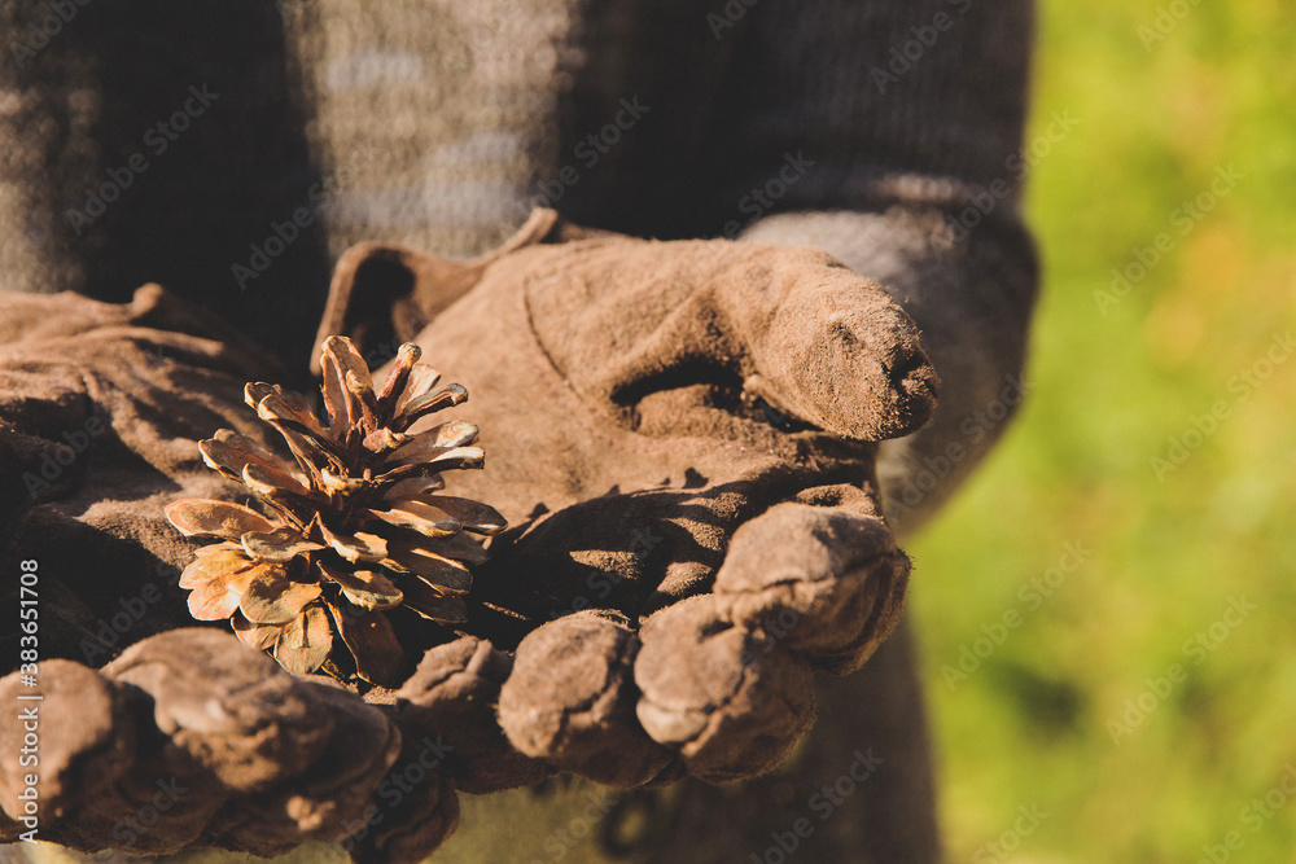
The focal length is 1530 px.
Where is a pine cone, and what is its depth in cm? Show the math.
Pixel: (340, 521)
Edges: (259, 648), (433, 371)
Size in pixels = √((433 − 259)² + (648 − 371)²) = 327 px
True size ≈ 7.6 cm
Distance = focal length × true size / size in pixels = 1530 × 7.6 / 327 = 35.6 cm
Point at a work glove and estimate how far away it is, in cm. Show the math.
Pixel: (662, 481)
Edges: (548, 211), (776, 761)
Size in pixels = √((776 − 548)² + (761 − 211)²) = 595 px
True size ≈ 14.4 cm
Distance = focal length × true size / size in pixels = 1530 × 14.4 / 595 = 37.0 cm
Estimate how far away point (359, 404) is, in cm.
36.5
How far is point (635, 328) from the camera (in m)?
0.40
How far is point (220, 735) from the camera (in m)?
0.29
